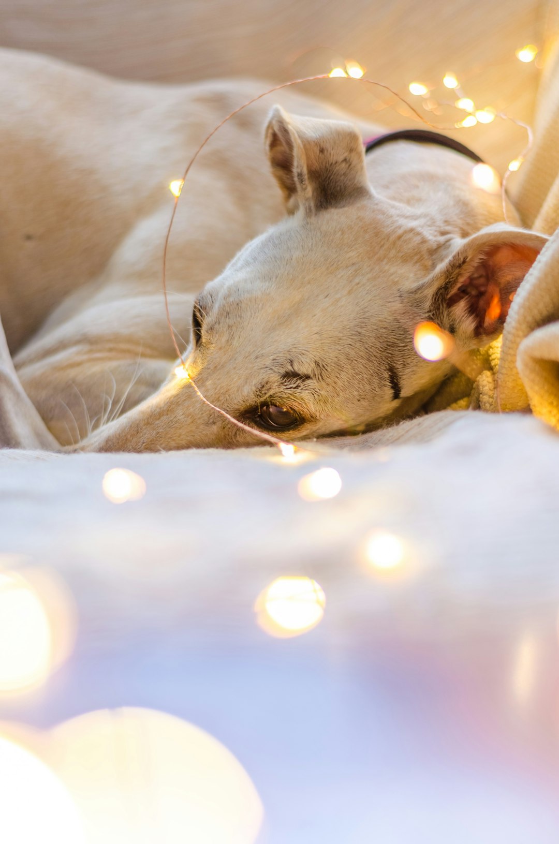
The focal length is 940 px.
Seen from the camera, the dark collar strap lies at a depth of 23.5 in.
